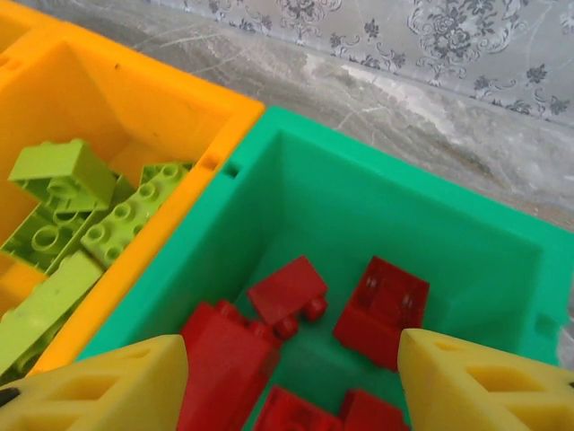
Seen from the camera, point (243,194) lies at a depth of 13.3 cm.
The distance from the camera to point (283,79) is 26.0 cm.
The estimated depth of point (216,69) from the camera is 26.7 cm.
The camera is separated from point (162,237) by 12.0 cm.
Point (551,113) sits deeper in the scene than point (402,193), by 11.9 cm.
